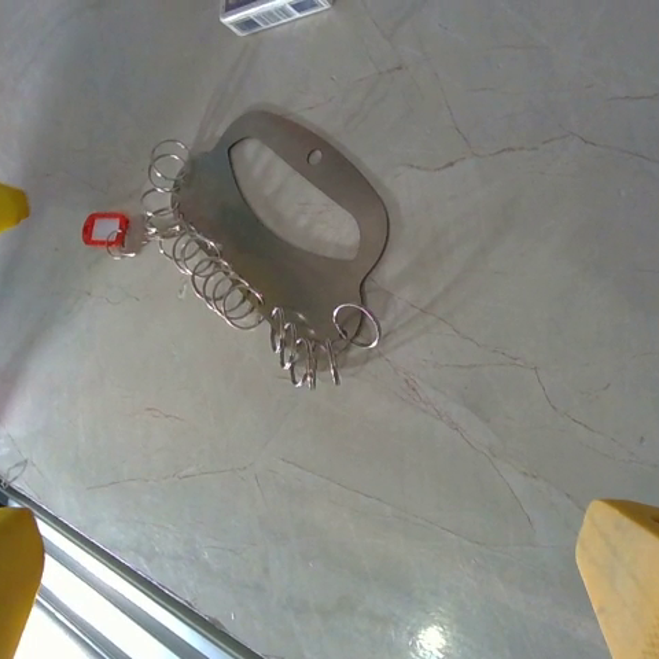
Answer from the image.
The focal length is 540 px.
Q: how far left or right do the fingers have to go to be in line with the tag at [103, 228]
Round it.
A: 0.13 m left
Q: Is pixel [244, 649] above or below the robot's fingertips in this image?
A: below
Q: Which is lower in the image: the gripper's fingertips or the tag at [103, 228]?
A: the gripper's fingertips
